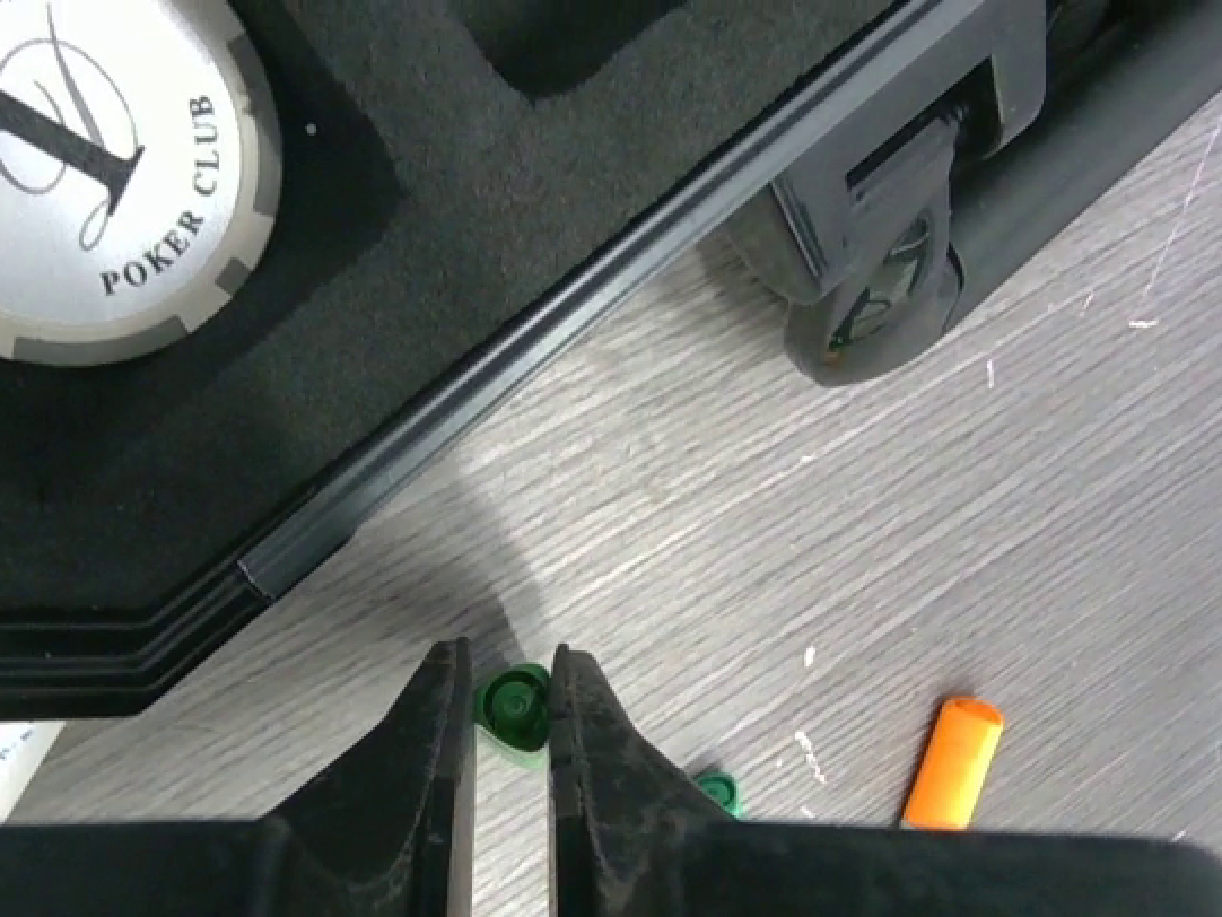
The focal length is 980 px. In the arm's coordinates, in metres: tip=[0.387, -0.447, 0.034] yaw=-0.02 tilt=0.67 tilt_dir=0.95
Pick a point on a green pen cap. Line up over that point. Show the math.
Green pen cap: at (513, 705)
Spot straight below the gripper: (478, 638)
Offset right in the picture ≈ 0.004 m
Offset up in the picture ≈ -0.011 m
Picture right, in the arm's axes = (cos(yaw), sin(yaw)) = (cos(-0.02), sin(-0.02)) = (1.000, -0.020)
Picture up, in the arm's axes = (-sin(yaw), cos(yaw)) = (0.020, 1.000)
Move = offset right * picture right + offset up * picture up = 0.004 * (1.000, -0.020) + (-0.011) * (0.020, 1.000) = (0.004, -0.011) m
New position = tip + move = (0.387, -0.447) + (0.004, -0.011) = (0.391, -0.458) m
Length of the move = sqrt(0.004^2 + (-0.011)^2) = 0.012 m
Lined up before the move (within 0.02 m)? 0.012 < 0.02, so yes
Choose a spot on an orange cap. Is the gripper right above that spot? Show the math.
Orange cap: at (949, 762)
Spot straight below the gripper: (478, 638)
Offset right in the picture ≈ 0.106 m
Offset up in the picture ≈ -0.046 m
Picture right, in the arm's axes = (cos(yaw), sin(yaw)) = (cos(-0.02), sin(-0.02)) = (1.000, -0.020)
Picture up, in the arm's axes = (-sin(yaw), cos(yaw)) = (0.020, 1.000)
Move = offset right * picture right + offset up * picture up = 0.106 * (1.000, -0.020) + (-0.046) * (0.020, 1.000) = (0.105, -0.048) m
New position = tip + move = (0.387, -0.447) + (0.105, -0.048) = (0.492, -0.495) m
Length of the move = sqrt(0.105^2 + (-0.048)^2) = 0.115 m
Lined up (within 0.02 m)? 0.115 >= 0.02, so no
